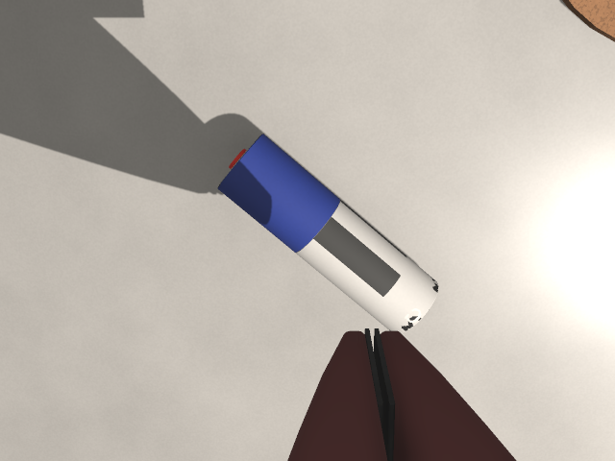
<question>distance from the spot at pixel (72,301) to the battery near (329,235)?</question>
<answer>Close to 0.097 meters.</answer>
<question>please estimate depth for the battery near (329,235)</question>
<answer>0.158 meters, roughly.</answer>
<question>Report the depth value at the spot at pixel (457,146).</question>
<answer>Estimated at 0.169 meters.</answer>
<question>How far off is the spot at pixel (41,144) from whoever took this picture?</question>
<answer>The spot at pixel (41,144) sits about 0.177 meters away.</answer>
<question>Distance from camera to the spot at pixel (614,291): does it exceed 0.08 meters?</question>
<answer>yep</answer>
